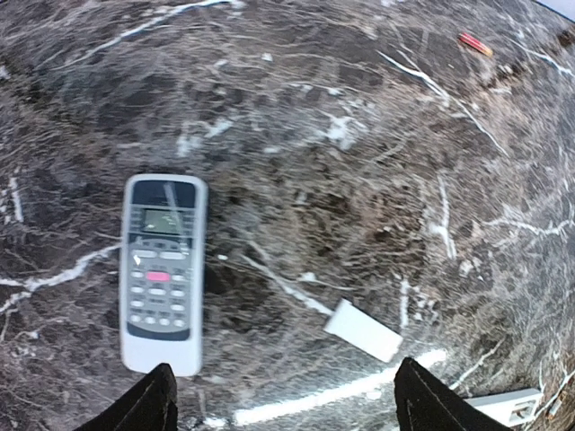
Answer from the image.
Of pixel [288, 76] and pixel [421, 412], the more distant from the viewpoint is pixel [288, 76].
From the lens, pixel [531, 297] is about 245 mm away.
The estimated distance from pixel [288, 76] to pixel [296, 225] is 117 mm.
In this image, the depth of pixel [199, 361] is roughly 182 mm.
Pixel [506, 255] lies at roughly 243 mm from the camera.
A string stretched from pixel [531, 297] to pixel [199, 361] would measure 328 mm.
